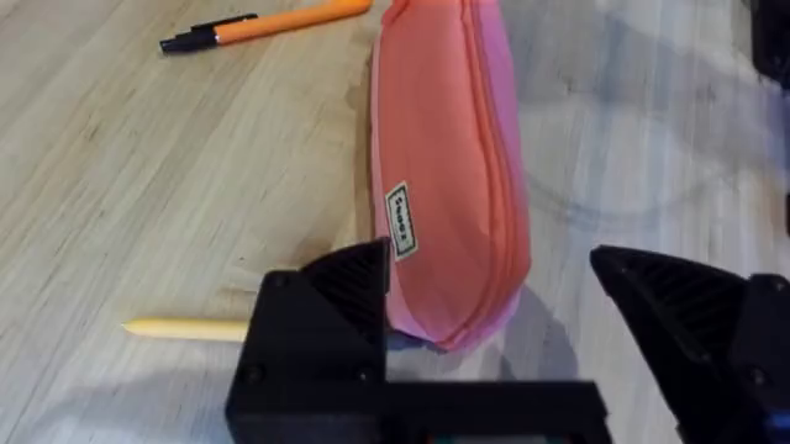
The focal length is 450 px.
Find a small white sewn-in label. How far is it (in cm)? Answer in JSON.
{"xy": [401, 227], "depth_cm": 23.1}
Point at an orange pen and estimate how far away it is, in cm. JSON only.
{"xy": [240, 28], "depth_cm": 28.7}
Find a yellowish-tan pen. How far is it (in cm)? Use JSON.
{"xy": [157, 327], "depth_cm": 21.5}
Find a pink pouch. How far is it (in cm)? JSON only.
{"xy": [448, 174], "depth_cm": 20.5}
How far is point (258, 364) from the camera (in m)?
0.112
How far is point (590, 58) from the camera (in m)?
0.370
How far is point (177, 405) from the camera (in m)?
0.210
